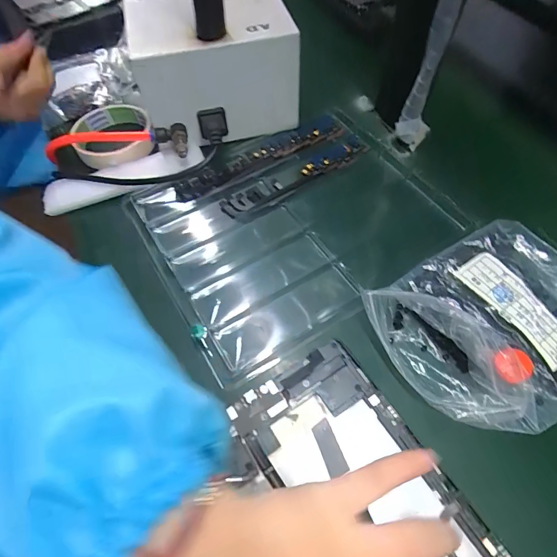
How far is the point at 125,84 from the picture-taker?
1.541ft

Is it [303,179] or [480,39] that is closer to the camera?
[303,179]

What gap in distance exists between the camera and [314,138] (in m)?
0.417

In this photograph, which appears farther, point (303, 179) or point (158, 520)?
point (303, 179)

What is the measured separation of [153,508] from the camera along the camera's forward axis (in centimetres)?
13.0

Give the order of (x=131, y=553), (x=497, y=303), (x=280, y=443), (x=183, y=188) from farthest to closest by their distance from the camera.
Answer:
(x=183, y=188)
(x=497, y=303)
(x=280, y=443)
(x=131, y=553)

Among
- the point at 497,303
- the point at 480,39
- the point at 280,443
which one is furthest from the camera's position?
the point at 480,39

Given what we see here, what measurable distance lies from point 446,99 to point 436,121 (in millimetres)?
58

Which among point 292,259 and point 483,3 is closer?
point 292,259

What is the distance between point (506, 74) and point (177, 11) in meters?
0.742

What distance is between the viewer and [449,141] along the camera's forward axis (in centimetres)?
94.5

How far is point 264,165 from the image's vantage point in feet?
1.268

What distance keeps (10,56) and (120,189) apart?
164mm

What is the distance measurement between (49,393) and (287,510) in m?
0.102

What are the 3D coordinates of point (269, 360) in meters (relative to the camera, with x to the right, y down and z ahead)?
(-0.007, 0.063, 0.285)

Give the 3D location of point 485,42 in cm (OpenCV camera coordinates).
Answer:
(40.6, -46.5, 72.9)

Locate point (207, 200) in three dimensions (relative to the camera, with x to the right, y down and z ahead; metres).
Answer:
(-0.071, -0.077, 0.367)

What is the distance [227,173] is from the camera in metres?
0.383

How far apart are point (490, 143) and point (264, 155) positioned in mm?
795

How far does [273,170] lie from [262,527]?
0.318 meters

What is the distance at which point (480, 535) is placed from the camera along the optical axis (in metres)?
0.206

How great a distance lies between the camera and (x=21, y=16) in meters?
0.561

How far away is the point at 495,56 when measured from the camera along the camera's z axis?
0.763 metres
